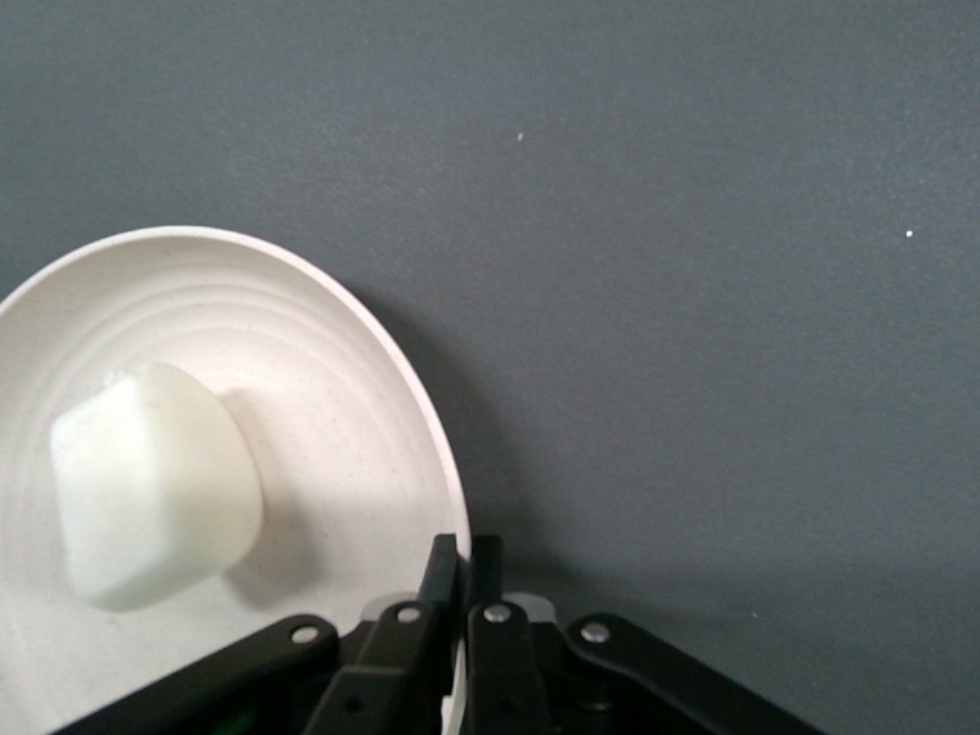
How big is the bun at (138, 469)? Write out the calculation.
Physical size ≈ 5.8 cm
Edge pixels: (102, 389), (191, 586)
Apparent size = √((191 - 102)² + (586 - 389)²) = 216 px
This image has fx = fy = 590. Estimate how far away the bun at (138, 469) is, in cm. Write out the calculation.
Depth = focal length × physical size / apparent size = 590 × 5.8 / 216 = 15.8 cm
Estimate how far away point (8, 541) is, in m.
0.197
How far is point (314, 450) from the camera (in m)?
0.185
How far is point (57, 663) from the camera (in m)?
0.195
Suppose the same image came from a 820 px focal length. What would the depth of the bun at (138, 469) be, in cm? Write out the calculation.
Depth = focal length × physical size / apparent size = 820 × 5.8 / 216 = 22.0 cm
